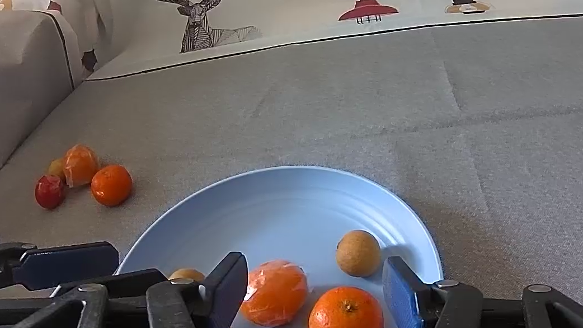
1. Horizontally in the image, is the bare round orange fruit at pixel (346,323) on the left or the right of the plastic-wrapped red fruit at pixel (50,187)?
right
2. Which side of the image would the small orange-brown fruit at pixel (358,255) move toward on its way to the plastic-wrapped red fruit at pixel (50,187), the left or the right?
left
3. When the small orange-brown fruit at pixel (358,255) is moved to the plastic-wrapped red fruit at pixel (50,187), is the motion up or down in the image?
up
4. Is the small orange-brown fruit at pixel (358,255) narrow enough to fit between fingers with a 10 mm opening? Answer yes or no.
no
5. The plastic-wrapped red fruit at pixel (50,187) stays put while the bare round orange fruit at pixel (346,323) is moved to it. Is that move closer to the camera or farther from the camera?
farther
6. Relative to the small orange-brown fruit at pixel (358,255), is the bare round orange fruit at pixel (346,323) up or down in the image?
down
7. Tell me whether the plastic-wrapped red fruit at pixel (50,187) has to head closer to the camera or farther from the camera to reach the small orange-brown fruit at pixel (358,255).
closer
